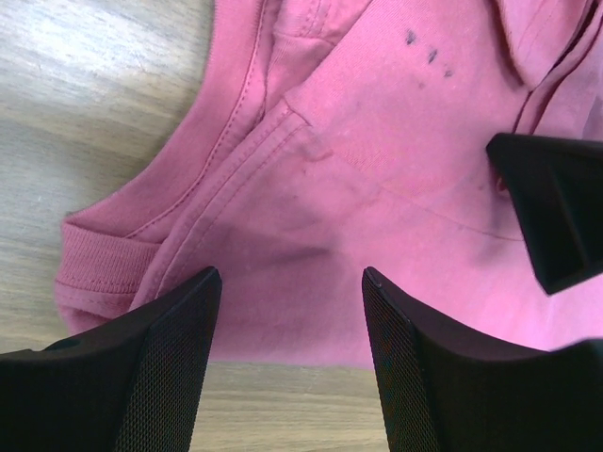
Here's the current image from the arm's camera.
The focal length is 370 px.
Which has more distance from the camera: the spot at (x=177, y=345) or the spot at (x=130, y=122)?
the spot at (x=130, y=122)
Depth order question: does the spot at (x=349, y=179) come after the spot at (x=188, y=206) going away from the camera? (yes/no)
yes
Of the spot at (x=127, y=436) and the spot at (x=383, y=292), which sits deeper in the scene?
the spot at (x=383, y=292)
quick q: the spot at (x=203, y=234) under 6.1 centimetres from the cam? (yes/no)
no
